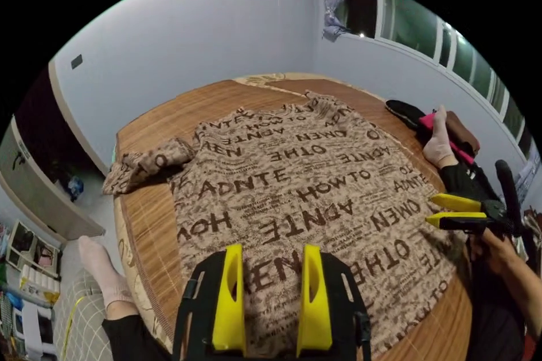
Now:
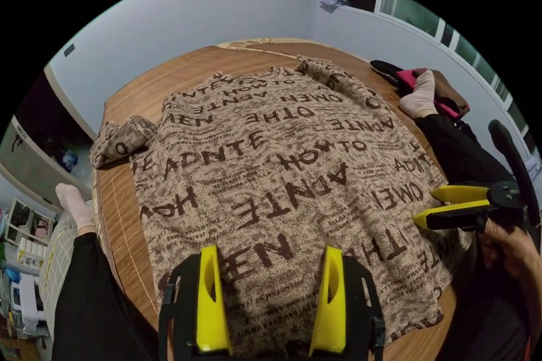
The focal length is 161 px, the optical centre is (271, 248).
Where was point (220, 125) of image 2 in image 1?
[248, 158]
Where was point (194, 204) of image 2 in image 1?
[229, 225]
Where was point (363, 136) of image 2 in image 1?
[367, 165]
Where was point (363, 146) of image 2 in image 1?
[368, 174]
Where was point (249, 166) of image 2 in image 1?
[273, 195]
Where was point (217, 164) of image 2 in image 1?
[247, 192]
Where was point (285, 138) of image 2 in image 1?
[304, 172]
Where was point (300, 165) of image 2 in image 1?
[316, 194]
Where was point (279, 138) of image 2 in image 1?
[299, 172]
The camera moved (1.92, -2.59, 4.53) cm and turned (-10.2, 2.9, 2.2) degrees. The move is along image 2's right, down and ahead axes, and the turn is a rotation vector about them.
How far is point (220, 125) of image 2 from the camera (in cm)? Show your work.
Same point in image 1: (248, 158)
Lens distortion: too large to triangulate
Estimated depth ~ 26.0 cm
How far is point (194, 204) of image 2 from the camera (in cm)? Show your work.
Same point in image 1: (229, 225)
Lens distortion: too large to triangulate
Estimated depth ~ 21.7 cm
